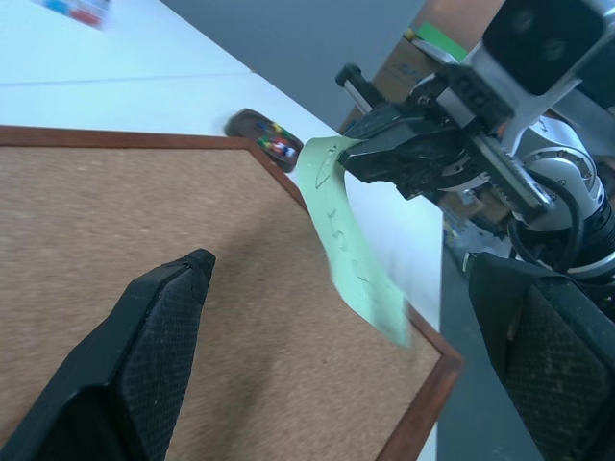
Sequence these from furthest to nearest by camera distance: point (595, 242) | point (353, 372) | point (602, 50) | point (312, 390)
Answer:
point (595, 242) → point (353, 372) → point (312, 390) → point (602, 50)

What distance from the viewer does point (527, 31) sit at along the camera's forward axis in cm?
15.1

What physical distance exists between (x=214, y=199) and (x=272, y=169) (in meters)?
0.116

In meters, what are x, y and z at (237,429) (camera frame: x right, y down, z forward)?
(-0.032, 0.090, 0.171)

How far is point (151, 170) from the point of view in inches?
11.04

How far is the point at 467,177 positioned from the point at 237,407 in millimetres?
162

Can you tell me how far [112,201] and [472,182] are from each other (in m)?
0.210

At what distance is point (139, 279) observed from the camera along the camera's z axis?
0.249 feet

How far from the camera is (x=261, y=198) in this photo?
0.346 meters

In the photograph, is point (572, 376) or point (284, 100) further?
point (284, 100)

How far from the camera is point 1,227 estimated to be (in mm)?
178

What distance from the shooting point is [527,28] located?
15.0 centimetres

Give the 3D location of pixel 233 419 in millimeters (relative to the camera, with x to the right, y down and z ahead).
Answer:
(-34, 86, 173)

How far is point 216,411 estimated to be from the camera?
0.564 feet

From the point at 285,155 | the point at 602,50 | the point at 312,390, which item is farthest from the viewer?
the point at 285,155

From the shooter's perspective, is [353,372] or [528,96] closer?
[528,96]

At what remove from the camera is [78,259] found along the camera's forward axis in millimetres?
189

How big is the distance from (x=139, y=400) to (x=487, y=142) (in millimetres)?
168

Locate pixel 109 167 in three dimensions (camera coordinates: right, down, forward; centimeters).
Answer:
(-13.5, -4.4, 25.5)

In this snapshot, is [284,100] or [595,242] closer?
[595,242]

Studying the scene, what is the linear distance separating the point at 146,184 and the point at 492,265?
239 mm

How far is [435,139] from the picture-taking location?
6.96 inches

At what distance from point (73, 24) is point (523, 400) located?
0.545m
